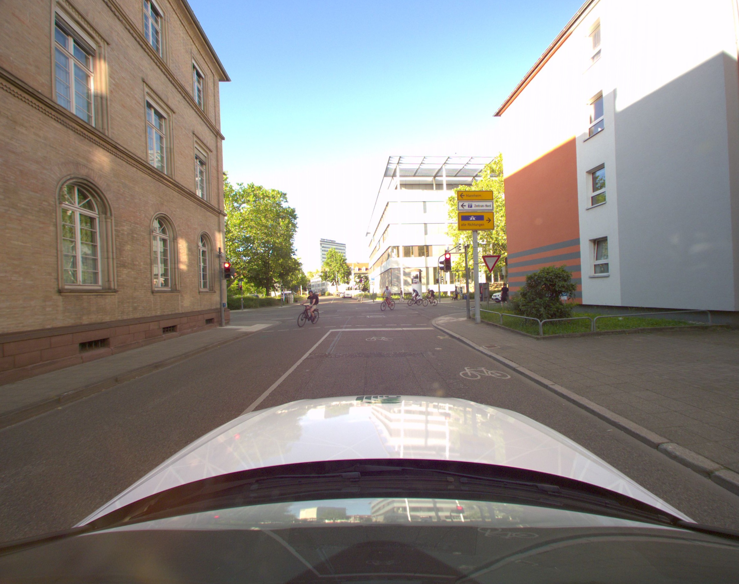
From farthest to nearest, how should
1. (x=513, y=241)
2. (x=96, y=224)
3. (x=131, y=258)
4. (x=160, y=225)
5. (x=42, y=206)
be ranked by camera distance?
(x=513, y=241) → (x=160, y=225) → (x=131, y=258) → (x=96, y=224) → (x=42, y=206)

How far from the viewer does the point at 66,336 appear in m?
6.37

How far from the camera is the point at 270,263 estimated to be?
39403mm

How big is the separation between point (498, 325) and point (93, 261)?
1258cm

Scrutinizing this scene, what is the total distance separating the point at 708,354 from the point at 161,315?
47.6ft

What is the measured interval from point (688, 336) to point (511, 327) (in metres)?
3.95

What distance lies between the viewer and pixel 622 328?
7.57m

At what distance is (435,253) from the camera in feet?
157

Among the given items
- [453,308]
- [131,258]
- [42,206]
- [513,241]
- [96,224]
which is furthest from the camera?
[453,308]

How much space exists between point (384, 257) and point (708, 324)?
1995 inches

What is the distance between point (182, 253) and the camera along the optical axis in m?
11.2

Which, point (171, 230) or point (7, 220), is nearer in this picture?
point (7, 220)

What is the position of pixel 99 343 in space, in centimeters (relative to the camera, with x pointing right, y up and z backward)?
(-748, -142, -750)

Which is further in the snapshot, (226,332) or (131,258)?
(226,332)

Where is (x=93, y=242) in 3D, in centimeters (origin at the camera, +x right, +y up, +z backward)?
(-787, 133, -776)

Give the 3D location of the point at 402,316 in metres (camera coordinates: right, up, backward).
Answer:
(1.66, -1.52, -16.58)

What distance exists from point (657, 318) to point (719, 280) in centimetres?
160

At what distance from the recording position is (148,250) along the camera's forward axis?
928 centimetres

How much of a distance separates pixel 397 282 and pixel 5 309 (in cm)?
4338

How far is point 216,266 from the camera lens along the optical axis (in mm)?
14162

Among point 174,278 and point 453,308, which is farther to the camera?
point 453,308

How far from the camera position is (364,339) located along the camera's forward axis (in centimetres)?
895

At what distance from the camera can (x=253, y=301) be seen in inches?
1418
